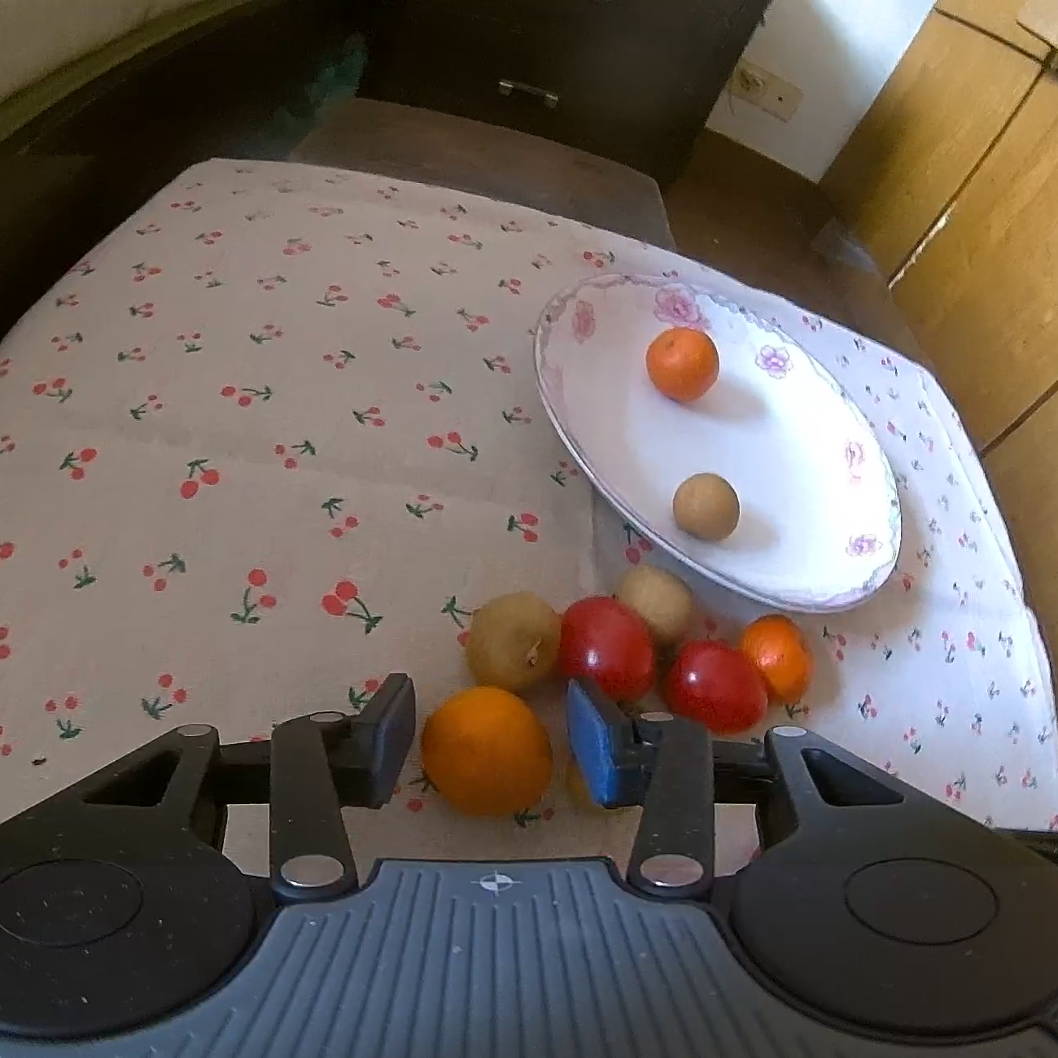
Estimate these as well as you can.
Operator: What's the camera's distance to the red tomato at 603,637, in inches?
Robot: 6.8 inches
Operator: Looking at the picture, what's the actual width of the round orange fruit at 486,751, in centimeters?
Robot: 3.1 centimeters
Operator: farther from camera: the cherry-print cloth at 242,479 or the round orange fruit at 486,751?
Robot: The cherry-print cloth
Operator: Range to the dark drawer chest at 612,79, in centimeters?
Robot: 67.8 centimeters
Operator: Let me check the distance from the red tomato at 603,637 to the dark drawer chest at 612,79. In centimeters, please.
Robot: 88.1 centimeters
